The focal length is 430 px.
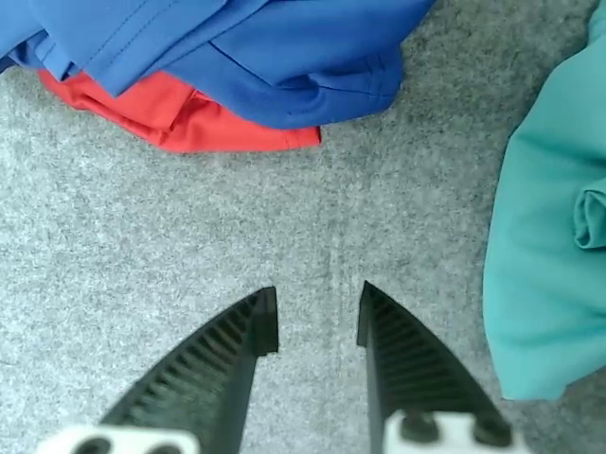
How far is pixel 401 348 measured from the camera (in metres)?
0.104

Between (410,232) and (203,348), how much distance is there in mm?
160

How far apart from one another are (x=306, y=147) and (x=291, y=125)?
1.07 inches

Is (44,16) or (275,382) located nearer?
(44,16)

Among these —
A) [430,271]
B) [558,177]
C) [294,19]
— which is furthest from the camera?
[430,271]

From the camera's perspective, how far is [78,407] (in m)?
0.276

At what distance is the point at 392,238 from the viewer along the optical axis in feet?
0.783

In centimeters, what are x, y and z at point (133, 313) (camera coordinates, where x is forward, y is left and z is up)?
(26.1, 10.3, -5.2)

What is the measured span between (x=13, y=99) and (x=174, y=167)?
3.98 inches

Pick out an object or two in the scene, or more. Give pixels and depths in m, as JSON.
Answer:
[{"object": "blue shirt", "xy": [257, 46], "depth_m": 0.180}, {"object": "teal shirt", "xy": [550, 235], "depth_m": 0.216}]

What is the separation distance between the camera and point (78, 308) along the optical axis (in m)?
0.264

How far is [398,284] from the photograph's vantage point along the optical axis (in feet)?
0.796

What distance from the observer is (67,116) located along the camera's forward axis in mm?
244

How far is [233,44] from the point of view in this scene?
178 millimetres

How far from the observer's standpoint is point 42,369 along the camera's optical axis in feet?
0.900

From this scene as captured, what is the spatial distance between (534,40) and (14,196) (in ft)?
0.986

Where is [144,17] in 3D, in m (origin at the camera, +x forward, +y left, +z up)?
(0.168, 0.061, 0.082)

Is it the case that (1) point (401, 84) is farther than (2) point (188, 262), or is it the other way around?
(2) point (188, 262)
